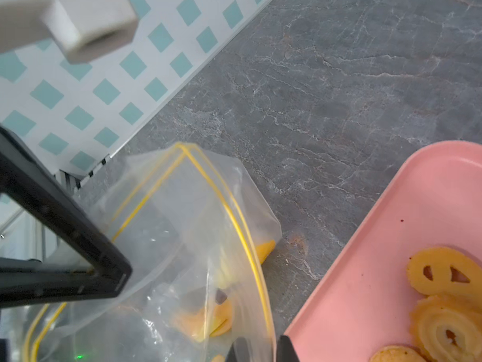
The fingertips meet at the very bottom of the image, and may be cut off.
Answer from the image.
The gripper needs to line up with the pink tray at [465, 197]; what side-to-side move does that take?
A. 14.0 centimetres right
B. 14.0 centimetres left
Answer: A
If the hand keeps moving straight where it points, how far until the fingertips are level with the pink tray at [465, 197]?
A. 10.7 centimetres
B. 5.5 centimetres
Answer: A
